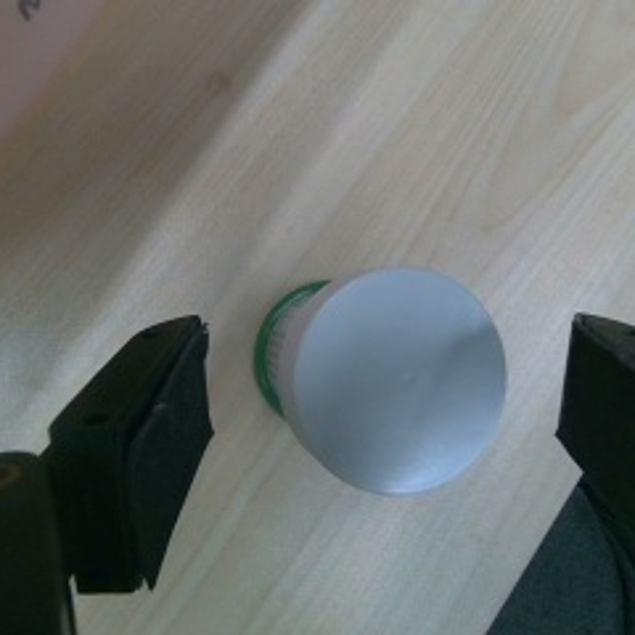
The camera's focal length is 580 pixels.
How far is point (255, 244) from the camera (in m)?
0.148
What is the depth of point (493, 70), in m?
0.165
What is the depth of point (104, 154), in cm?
13.7
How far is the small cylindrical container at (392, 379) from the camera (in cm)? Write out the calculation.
True span ≈ 3.9 cm
Opposite edges: (364, 275), (403, 494)
Apparent span = √((403 − 364)² + (494 − 275)²) = 222 px
Distance from the camera = focal length × true span ÷ apparent span = 580 × 3.9 ÷ 222 = 10.2 cm
